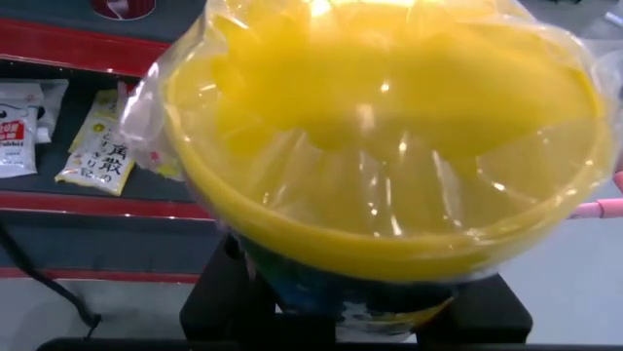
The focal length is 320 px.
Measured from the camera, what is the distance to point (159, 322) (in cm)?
102.8

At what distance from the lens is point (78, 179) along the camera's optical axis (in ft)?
2.156

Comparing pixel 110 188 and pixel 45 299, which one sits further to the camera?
pixel 45 299

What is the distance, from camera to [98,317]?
3.287 ft

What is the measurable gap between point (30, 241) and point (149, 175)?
58.2 cm

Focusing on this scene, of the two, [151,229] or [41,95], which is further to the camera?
[151,229]

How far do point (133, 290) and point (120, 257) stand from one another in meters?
0.141

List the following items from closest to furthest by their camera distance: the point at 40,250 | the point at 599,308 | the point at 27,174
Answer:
1. the point at 27,174
2. the point at 40,250
3. the point at 599,308

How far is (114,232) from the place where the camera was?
1.013m

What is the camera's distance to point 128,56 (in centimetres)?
34.7

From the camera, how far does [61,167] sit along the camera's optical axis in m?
0.679

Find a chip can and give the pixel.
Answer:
(390, 146)

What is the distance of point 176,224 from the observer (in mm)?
1048

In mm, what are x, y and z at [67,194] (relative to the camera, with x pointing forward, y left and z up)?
(658, 500, -38)

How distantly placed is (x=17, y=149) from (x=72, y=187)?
12.9 centimetres

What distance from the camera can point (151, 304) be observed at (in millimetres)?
1044

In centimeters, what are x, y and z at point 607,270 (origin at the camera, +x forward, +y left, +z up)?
(143.4, -133.4, -42.2)

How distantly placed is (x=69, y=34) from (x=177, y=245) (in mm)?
810
